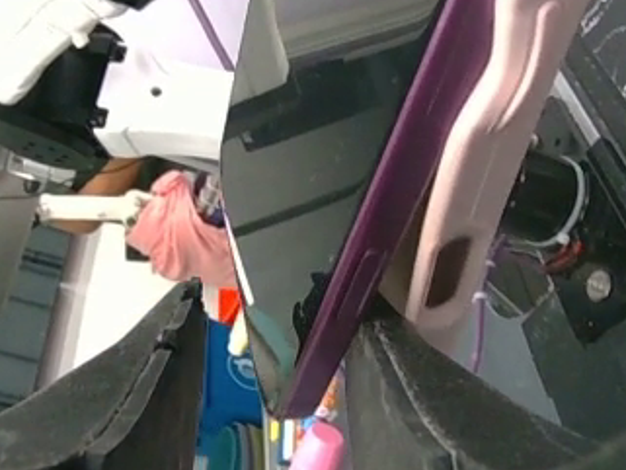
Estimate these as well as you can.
lens-to-spot at pixel (338, 326) distance ... 11.7cm
the spot at pixel (43, 408) camera distance ... 8.6cm
depth at the spot at pixel (607, 14) ... 56.5cm
